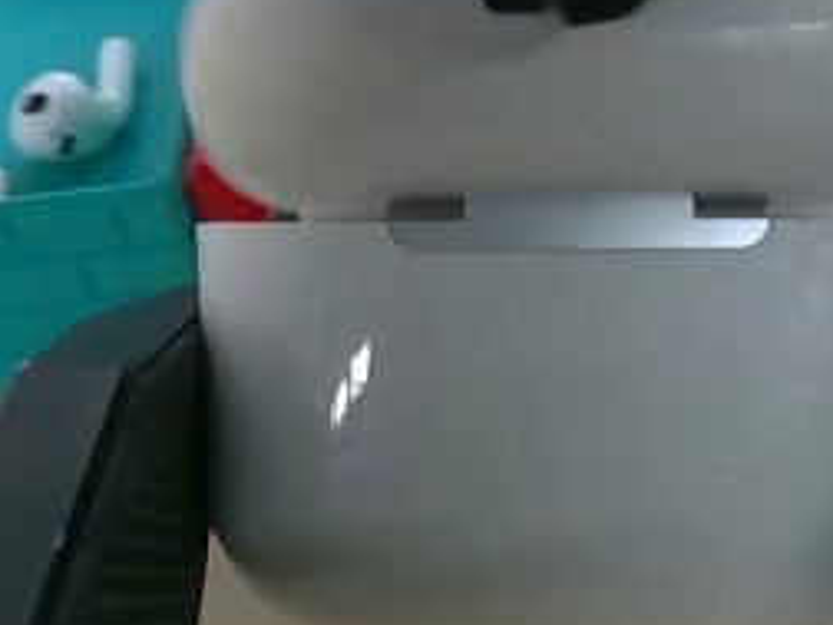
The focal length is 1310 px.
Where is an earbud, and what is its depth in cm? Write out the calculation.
Location: (64, 120)
Endpoints: (13, 144), (134, 77)
Apparent span = sqrt((134 - 13)^2 + (144 - 77)^2) = 138 px
Physical span ≈ 2.7 cm
Depth = focal length * physical span / apparent span = 1310 * 2.7 / 138 = 25.6 cm
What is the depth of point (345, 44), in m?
0.082
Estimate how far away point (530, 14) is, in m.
0.082
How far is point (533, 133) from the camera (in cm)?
8.4
